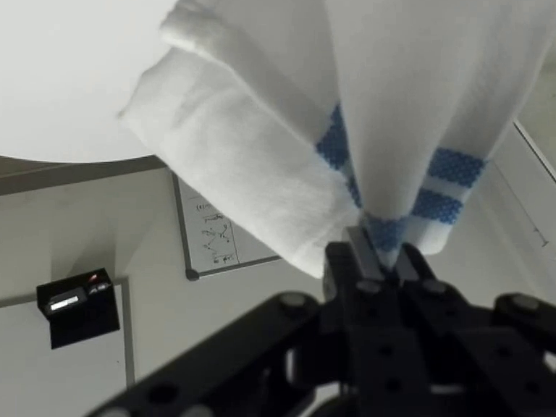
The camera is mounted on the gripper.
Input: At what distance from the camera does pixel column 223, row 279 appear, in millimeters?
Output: 1638
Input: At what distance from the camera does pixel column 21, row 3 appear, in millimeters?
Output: 725
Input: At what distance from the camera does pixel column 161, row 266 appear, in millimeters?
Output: 1661
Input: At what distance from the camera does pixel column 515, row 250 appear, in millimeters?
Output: 1687
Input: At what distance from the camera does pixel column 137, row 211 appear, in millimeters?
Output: 1765
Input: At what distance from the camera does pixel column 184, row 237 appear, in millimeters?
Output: 1694
